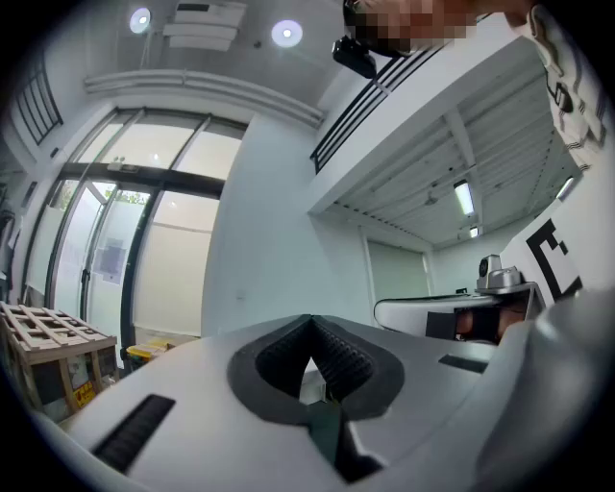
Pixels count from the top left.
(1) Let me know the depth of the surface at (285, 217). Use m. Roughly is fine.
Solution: Roughly 1.83 metres
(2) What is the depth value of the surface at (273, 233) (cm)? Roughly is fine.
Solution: Roughly 168 centimetres
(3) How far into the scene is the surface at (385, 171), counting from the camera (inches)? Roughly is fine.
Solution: Roughly 64 inches
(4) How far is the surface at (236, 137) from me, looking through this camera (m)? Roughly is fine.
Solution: Roughly 2.23 metres
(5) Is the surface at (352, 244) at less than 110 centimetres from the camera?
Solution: No
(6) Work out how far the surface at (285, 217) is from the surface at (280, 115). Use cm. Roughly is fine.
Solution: Roughly 250 centimetres
